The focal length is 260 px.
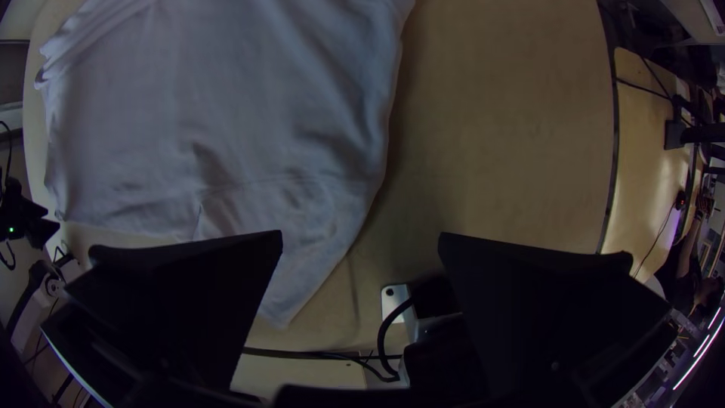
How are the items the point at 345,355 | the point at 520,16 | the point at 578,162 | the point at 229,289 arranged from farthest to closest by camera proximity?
the point at 345,355 > the point at 578,162 > the point at 520,16 > the point at 229,289

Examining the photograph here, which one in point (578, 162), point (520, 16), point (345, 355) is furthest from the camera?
point (345, 355)

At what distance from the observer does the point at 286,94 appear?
19.9 cm

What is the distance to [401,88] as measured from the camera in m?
0.202

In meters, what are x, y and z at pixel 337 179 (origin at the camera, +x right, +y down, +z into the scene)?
(-0.019, 0.006, 0.208)

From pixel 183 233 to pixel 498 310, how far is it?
0.287 metres

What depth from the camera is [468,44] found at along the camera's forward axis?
0.632ft

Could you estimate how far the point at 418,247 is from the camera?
23.4 centimetres

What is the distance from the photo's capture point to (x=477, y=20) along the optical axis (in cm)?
18.7

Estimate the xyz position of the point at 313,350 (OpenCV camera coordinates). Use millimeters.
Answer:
(-60, 225, 269)

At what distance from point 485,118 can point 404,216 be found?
4.50 inches

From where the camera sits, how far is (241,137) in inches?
8.15

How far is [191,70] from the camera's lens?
0.628ft

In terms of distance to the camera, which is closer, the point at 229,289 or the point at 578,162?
the point at 229,289

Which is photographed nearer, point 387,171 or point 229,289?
point 229,289

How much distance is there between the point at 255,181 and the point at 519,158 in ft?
0.807

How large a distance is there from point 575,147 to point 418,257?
21.3 centimetres

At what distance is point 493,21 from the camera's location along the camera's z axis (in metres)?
0.187

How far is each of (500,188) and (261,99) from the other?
230 mm

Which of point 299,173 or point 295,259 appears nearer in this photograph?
point 299,173

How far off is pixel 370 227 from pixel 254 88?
0.518 feet

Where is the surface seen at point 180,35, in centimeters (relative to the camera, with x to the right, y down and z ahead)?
(-17.7, -13.4, 18.2)

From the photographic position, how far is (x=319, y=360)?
275 millimetres
